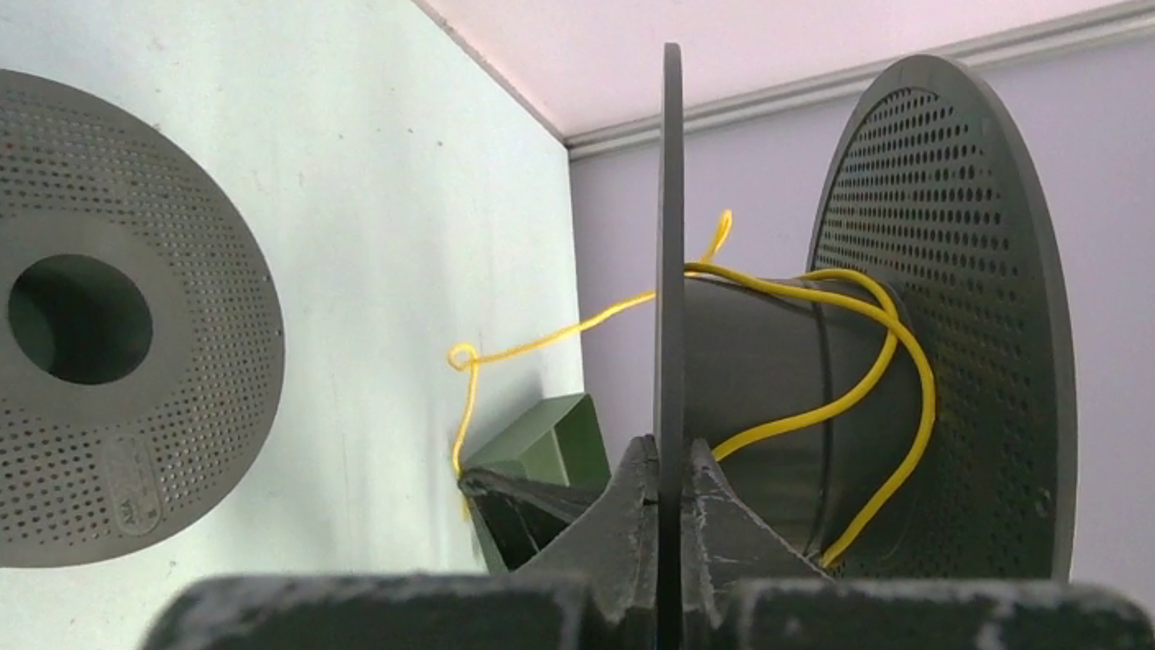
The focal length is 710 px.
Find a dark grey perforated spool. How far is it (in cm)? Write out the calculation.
Location: (132, 330)
Opposite edges: (132, 117), (132, 550)
Span in pixels = 550 - 117 = 433 px
Actual span ≈ 19.3 cm
Distance from the camera = focal length · actual span / span in pixels = 710 · 19.3 / 433 = 31.6 cm
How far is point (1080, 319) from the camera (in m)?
0.830
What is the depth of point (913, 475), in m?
0.158
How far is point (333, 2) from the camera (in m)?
0.560
